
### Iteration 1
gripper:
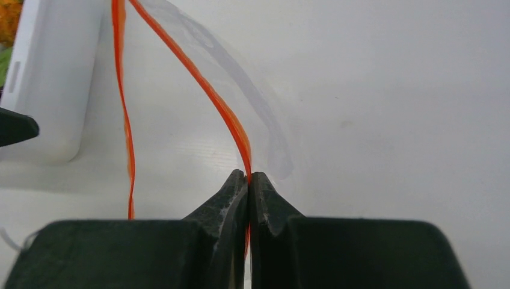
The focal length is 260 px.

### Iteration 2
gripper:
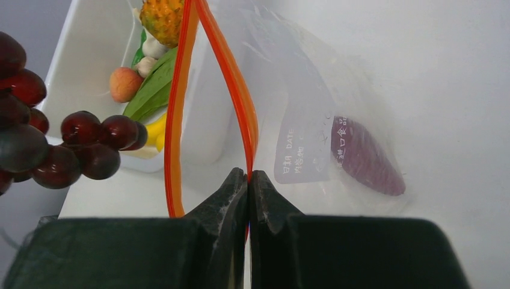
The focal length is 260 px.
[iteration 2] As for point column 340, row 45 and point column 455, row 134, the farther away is point column 340, row 45.

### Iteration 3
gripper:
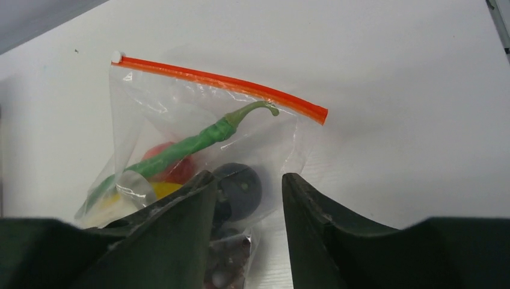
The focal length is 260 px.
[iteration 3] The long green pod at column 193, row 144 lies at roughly 0.260 metres from the camera.
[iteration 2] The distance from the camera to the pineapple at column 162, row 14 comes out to 0.432 metres.
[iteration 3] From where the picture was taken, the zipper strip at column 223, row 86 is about 0.251 metres away.
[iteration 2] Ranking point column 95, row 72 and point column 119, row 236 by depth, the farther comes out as point column 95, row 72.
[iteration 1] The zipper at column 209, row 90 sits 0.419 metres from the camera.
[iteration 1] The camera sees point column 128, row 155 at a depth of 0.415 metres.
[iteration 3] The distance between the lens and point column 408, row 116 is 0.268 metres.
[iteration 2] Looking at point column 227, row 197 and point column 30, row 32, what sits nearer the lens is point column 227, row 197.
